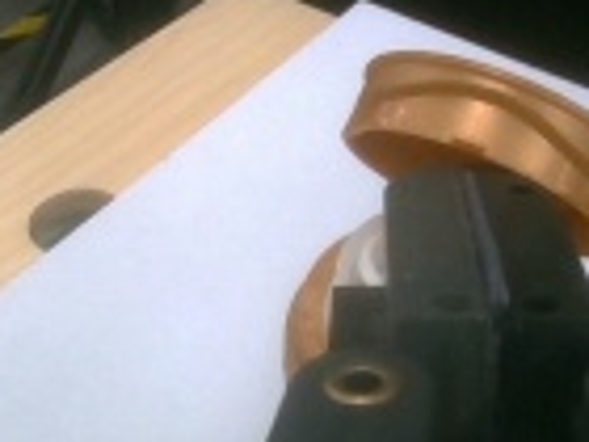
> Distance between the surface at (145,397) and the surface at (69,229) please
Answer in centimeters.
I'd say 13.1 cm.
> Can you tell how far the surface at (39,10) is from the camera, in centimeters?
178.6 cm.
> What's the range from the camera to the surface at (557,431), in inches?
Roughly 3.2 in.
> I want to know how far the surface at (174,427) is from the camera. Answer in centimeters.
About 37.7 cm from the camera.
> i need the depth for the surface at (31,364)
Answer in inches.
It's roughly 15.6 in from the lens.
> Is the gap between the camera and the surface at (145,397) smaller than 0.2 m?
No.
